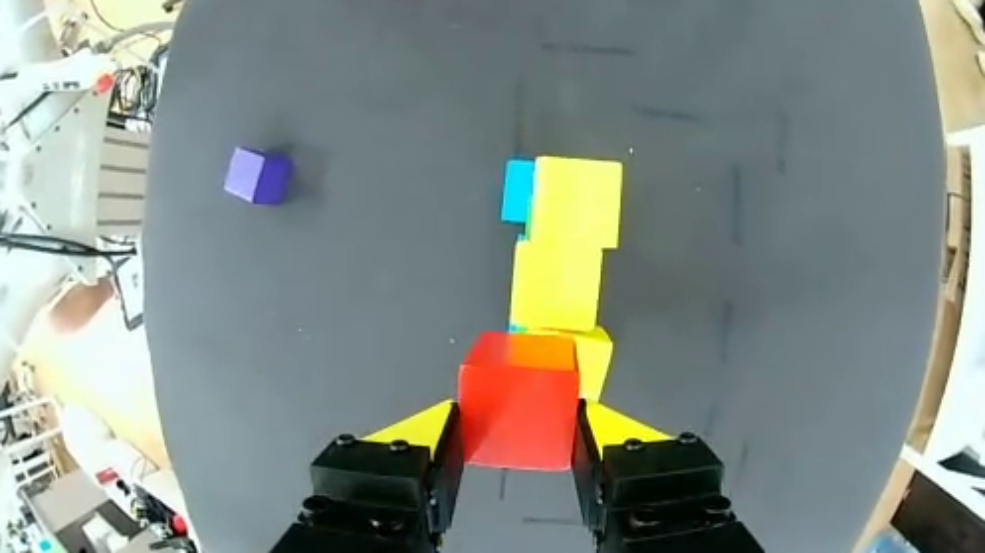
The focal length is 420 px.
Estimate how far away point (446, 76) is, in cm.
22.9
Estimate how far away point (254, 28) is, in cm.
23.4
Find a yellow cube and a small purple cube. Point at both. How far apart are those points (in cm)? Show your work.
Yellow cube: pixel (573, 189), depth ≈ 14.1 cm
Small purple cube: pixel (256, 177), depth ≈ 20.9 cm
Gap across the image ≈ 18.0 cm
Depth gap = 20.9 - 14.1 = 6.8 cm
Straight-line distance = √(gap across the image² + depth gap²) = √(18.0² + 6.8²) = 19.2 cm
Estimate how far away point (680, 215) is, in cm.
22.6
